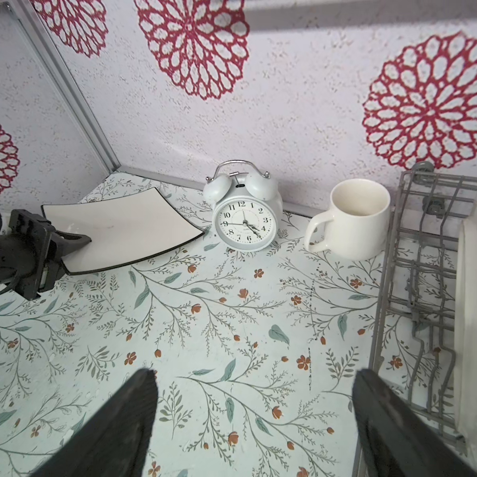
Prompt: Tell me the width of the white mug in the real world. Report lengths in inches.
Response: 3.4 inches.

